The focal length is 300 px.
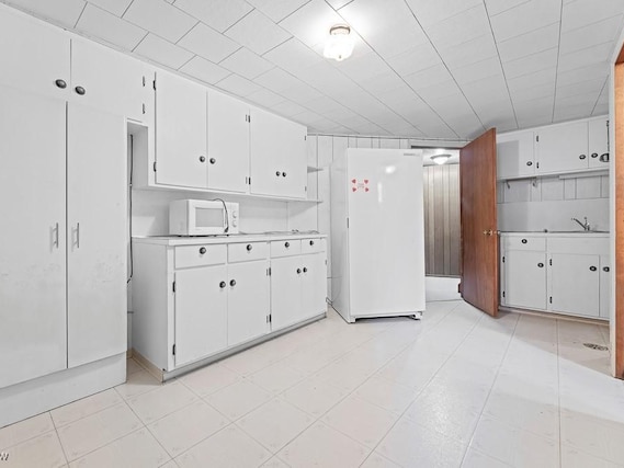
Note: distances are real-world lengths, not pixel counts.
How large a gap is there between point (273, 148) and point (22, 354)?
2.54 m

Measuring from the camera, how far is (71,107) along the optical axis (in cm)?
173

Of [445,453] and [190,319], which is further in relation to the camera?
[190,319]

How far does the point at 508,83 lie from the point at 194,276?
3213 millimetres

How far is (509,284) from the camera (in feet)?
12.4

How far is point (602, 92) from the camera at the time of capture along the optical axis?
3028mm

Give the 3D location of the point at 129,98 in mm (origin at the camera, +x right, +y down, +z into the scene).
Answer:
(-1338, -998, 2123)

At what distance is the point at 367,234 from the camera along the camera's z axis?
10.8 feet

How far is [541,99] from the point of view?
3171 mm

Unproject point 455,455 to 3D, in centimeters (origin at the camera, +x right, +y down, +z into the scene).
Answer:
(65, 100, 138)

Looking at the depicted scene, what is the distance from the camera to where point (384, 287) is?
3335 millimetres

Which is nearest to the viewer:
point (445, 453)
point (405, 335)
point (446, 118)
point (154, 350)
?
point (445, 453)

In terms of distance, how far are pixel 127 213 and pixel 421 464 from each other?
255 centimetres

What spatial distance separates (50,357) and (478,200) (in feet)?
14.1

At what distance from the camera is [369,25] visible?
196 centimetres

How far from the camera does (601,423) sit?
5.39ft

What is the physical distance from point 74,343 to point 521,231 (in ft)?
15.9

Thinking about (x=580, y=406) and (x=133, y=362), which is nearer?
(x=580, y=406)

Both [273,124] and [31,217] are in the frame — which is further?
[273,124]

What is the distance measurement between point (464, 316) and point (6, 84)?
4397mm

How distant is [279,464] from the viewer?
1.31 metres

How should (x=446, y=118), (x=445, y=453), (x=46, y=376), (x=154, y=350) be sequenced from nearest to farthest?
(x=445, y=453) < (x=46, y=376) < (x=154, y=350) < (x=446, y=118)

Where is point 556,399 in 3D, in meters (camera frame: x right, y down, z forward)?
(1.46, 0.99, 1.86)
